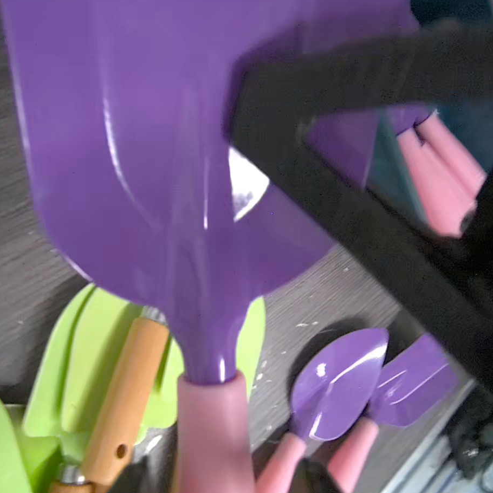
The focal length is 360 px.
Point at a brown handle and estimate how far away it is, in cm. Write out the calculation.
Position in the image: (107, 456)
Edge pixels: (106, 395), (145, 408)
Apparent span = sqrt((145 - 106)^2 + (408 - 395)^2) = 41 px
True span: about 2.1 cm
Distance = focal length * true span / apparent span = 360 * 2.1 / 41 = 18.4 cm
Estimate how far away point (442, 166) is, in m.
0.31
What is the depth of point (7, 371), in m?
0.19
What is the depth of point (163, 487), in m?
0.23
